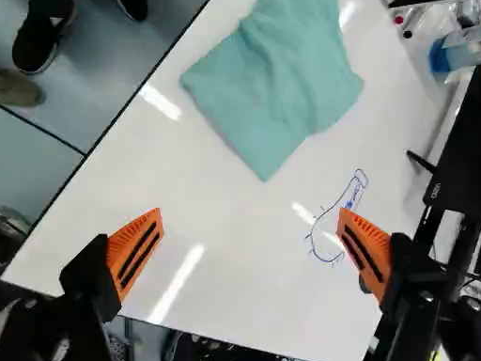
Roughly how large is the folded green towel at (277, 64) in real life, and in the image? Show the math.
Real size ≈ 18.4 cm
Opposite edges: (238, 23), (333, 124)
Size in pixels = √((333 − 238)² + (124 − 23)²) = 139 px
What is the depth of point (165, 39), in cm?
91.3
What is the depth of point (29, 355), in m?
0.08
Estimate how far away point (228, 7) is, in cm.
25.3
